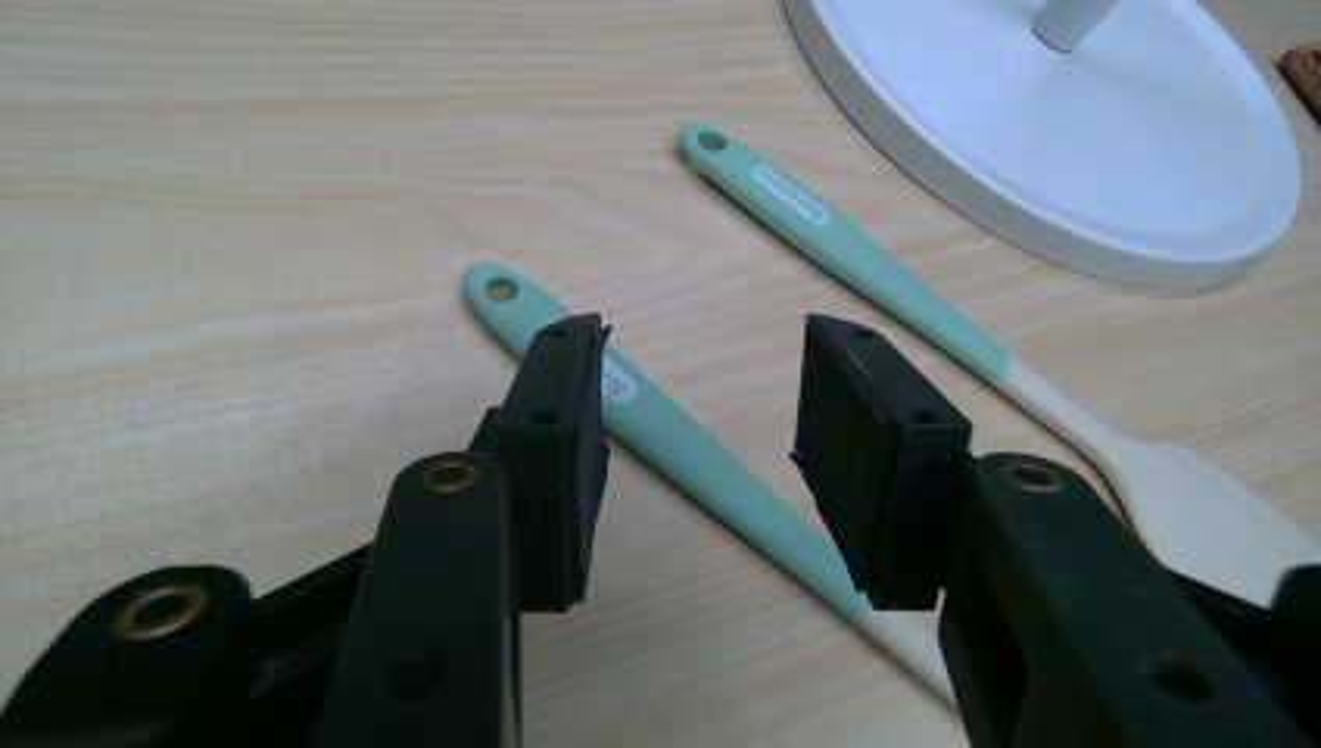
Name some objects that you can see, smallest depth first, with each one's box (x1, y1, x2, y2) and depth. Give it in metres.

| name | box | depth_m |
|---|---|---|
| green and white spatula | [464, 262, 953, 701] | 0.143 |
| green and white spatula | [679, 125, 1321, 605] | 0.177 |
| white round stand | [785, 0, 1302, 287] | 0.236 |

